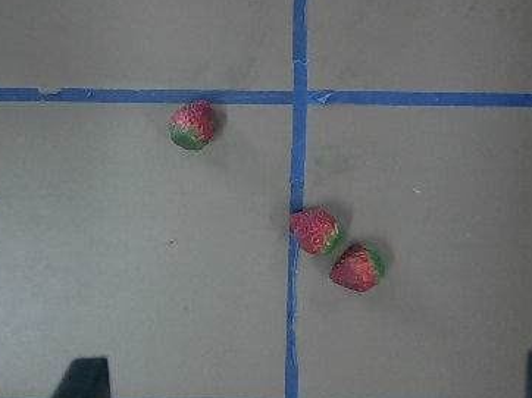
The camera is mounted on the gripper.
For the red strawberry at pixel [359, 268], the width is 1.2 in.
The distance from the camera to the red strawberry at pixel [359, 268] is 18.9 in.
